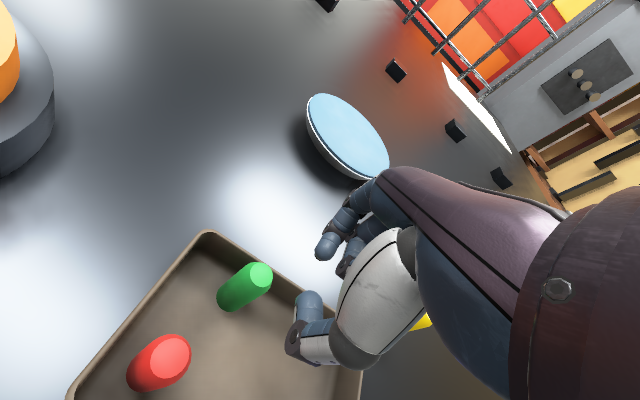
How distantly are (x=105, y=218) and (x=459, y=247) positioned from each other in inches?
8.59

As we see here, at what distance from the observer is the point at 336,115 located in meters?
0.39

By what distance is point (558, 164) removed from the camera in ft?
8.52

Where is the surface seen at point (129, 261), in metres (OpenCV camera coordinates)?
(-0.128, 0.041, 0.180)

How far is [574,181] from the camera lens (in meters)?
2.38

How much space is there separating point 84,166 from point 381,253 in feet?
0.73

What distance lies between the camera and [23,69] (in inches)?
6.72

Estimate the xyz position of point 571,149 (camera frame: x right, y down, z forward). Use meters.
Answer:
(2.394, -0.481, 2.543)

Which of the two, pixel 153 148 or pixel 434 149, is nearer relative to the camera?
pixel 153 148

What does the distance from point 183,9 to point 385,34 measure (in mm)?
1082

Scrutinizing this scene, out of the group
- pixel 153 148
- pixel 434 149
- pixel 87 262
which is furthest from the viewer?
pixel 434 149

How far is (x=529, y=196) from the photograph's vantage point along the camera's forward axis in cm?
130.8

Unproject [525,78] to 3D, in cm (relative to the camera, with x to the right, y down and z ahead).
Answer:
(176.1, -104.1, 228.9)

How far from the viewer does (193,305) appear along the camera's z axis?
187 millimetres

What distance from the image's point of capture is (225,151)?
280 mm

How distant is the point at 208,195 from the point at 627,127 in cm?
343.7

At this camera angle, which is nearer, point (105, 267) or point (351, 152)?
point (105, 267)

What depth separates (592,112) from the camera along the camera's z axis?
7.403 ft

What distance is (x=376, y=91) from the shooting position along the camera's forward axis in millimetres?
696

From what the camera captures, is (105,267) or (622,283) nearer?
(622,283)

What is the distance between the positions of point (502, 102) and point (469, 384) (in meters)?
2.74

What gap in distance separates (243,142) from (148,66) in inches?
4.70

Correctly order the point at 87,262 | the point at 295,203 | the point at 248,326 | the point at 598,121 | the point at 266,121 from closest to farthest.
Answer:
the point at 87,262
the point at 248,326
the point at 295,203
the point at 266,121
the point at 598,121
